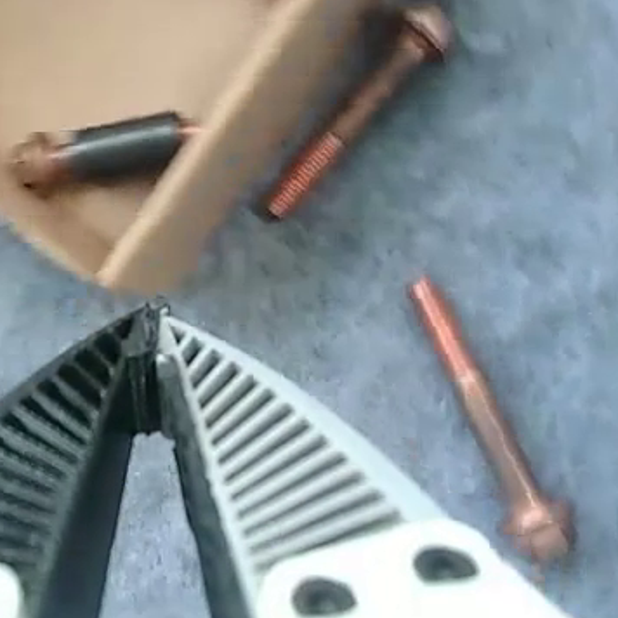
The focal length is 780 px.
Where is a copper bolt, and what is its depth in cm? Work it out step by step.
Pixel: (427, 28)
Edges: (286, 216), (441, 11)
Span in pixels = √((441 − 286)² + (216 − 11)²) = 257 px
Physical span ≈ 7.2 cm
Depth = focal length × physical span / span in pixels = 780 × 7.2 / 257 = 21.9 cm
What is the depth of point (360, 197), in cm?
23.2
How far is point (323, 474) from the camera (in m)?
0.092
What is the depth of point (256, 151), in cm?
22.3
